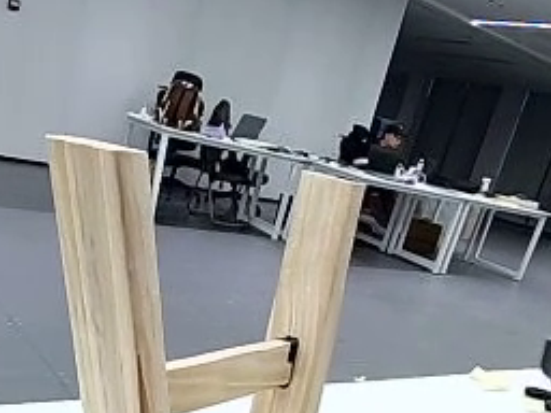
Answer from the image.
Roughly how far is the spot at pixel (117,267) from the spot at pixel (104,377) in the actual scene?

5 cm

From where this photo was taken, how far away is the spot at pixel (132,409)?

25 cm

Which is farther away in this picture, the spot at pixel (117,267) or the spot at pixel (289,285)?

the spot at pixel (289,285)

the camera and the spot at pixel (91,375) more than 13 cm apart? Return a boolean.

true

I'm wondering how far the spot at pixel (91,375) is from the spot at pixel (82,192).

7 cm

